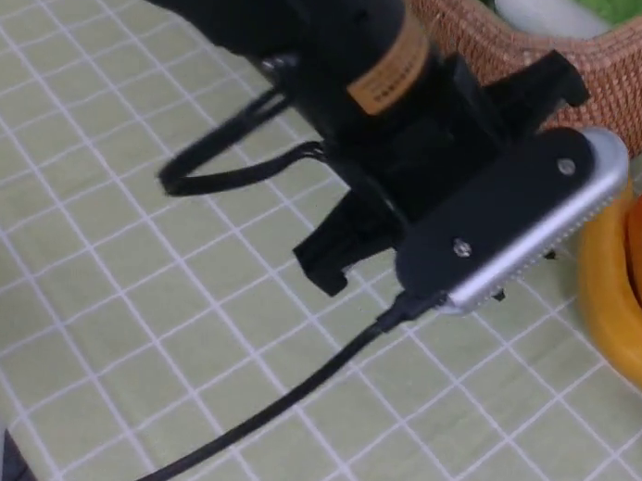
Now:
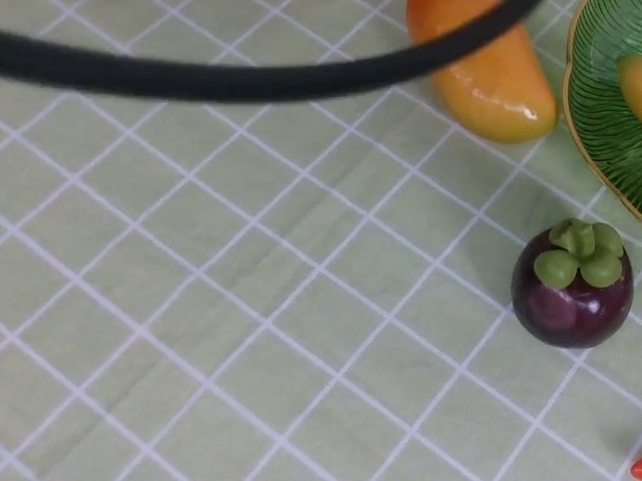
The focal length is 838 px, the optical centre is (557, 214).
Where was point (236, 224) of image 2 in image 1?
[442, 384]
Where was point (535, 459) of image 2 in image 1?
out of view
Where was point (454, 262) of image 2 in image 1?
[633, 459]
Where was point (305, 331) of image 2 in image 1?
out of view
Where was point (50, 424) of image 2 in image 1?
out of view
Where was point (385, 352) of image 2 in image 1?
out of view
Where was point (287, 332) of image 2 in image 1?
out of view
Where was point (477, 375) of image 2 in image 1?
out of view
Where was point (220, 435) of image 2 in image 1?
out of view
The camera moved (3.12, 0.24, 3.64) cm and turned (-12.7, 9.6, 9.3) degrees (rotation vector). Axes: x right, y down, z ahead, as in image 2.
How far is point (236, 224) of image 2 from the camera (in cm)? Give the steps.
In image 1: (442, 384)
Lens distortion: small
Without the rotation = (442, 384) rotated by (12.7, -9.6, -9.3) degrees = (313, 227)
Shift in x = 313 − 236 = 77 px
Pixels from centre = 313 − 557 = -244 px
Depth = (focal length × move right − pixels from centre × move ahead) ÷ shift = (838 × 3.12 − (-244) × 3.64) ÷ 77 = (2614.56 − (-888.16)) ÷ 77 = 3502.72 ÷ 77 = 45.5 cm
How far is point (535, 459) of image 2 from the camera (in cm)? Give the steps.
In image 1: out of view, so can't triangulate
Depth ≈ 41.7 cm
